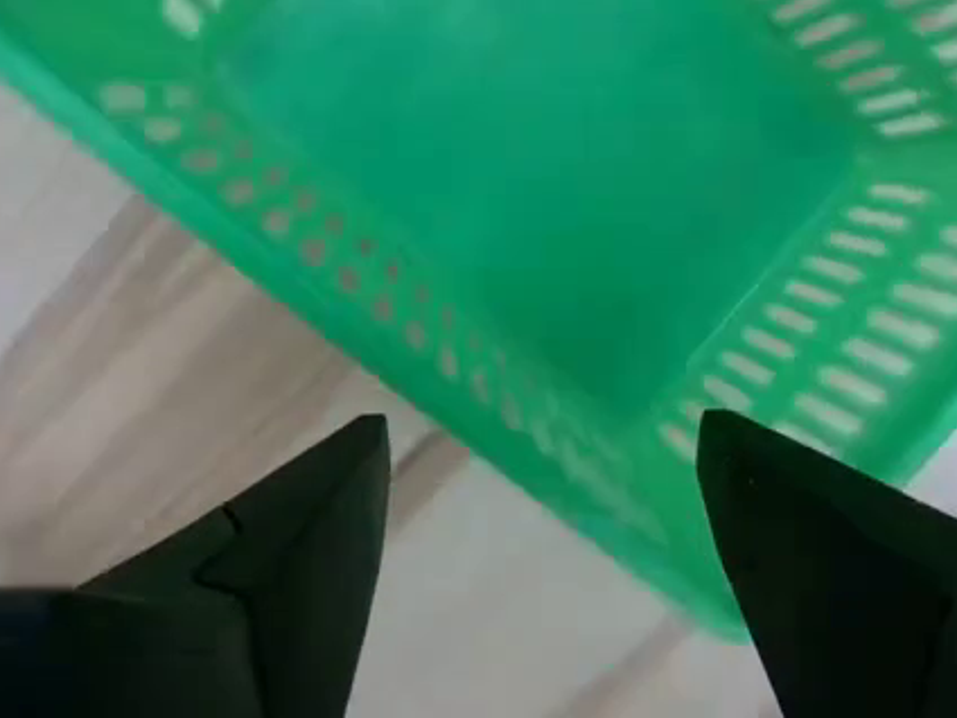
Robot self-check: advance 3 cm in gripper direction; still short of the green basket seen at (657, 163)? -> Yes
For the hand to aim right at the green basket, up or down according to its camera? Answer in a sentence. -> Camera frame says up.
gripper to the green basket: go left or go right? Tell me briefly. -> The green basket? right.
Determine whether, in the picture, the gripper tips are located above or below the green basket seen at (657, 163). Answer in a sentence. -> In the picture, the gripper tips are below the green basket seen at (657, 163).
